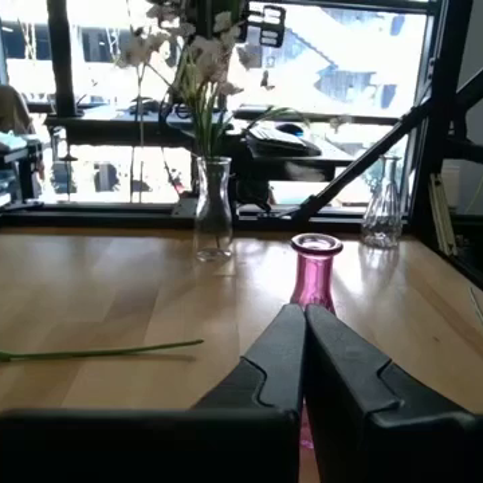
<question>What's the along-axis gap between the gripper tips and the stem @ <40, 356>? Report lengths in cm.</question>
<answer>24.3cm along the approach axis.</answer>
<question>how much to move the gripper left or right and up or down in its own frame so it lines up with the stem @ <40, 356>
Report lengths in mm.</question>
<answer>The alignment correction needed for the stem @ <40, 356> in the gripper frame is 217mm to the left and 177mm down.</answer>
